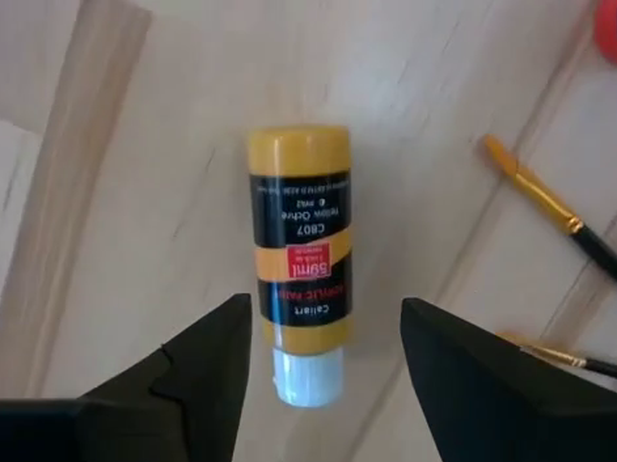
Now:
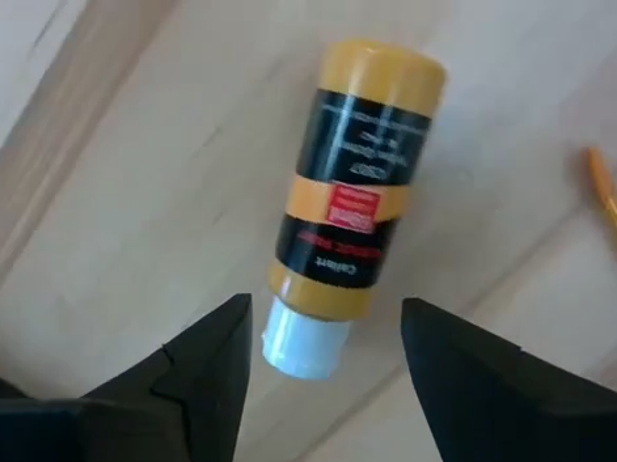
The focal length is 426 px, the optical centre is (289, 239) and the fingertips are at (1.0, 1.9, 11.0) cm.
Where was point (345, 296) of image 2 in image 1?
[327, 330]
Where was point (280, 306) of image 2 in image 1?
[280, 353]
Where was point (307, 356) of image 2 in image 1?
[314, 388]
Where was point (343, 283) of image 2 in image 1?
[322, 321]
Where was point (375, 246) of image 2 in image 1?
[337, 284]
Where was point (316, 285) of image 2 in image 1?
[301, 330]
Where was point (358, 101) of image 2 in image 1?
[284, 180]
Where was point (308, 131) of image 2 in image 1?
[254, 208]
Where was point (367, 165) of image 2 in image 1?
[309, 225]
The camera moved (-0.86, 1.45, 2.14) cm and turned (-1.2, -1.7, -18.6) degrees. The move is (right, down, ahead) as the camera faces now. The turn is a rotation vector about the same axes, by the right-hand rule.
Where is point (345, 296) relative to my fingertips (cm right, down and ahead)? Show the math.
In image 1: (327, 330)
Lens distortion: small
Without the rotation = (327, 330) rotated by (1.2, 1.7, 18.6) degrees = (310, 330)
Shift in x = 310 − 345 = -35 px
Pixels from centre = 310 − 289 = 21 px
Depth = (focal length × move right − pixels from centre × move ahead) ÷ shift = (426 × (-0.86) − 21 × 2.14) ÷ (-35) = (-366.36 − 44.94) ÷ (-35) = -411.3 ÷ (-35) = 11.8 cm
Right of the camera = (x − centre x) × depth ÷ focal length = (345 − 289) × 11.8 ÷ 426 = 1.6 cm
Down from the camera = (y − centre y) × depth ÷ focal length = (296 − 239) × 11.8 ÷ 426 = 1.6 cm
From the fingertips = (right, down, depth) − fingertips = (1.6, 1.6, 11.8) − (1.0, 1.9, 11.0) = (0.6, -0.3, 0.8) cm
Would the fingertips close on that exact spot? maybe
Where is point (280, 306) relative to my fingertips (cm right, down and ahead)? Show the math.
In image 1: (280, 353)
Lens distortion: small
Without the rotation = (280, 353) rotated by (1.2, 1.7, 18.6) degrees = (258, 337)
Shift in y = 337 − 306 = 31 px
Pixels from centre = 337 − 239 = 98 px
Depth = (focal length × move down − pixels from centre × move ahead) ÷ shift = (426 × 1.45 − 98 × 2.14) ÷ 31 = (617.7 − 209.72) ÷ 31 = 407.98 ÷ 31 = 13.2 cm
Right of the camera = (x − centre x) × depth ÷ focal length = (280 − 289) × 13.2 ÷ 426 = -0.3 cm
Down from the camera = (y − centre y) × depth ÷ focal length = (306 − 239) × 13.2 ÷ 426 = 2.1 cm
From the fingertips = (right, down, depth) − fingertips = (-0.3, 2.1, 13.2) − (1.0, 1.9, 11.0) = (-1.3, 0.2, 2.2) cm
Would the fingertips close on that exact spot? no
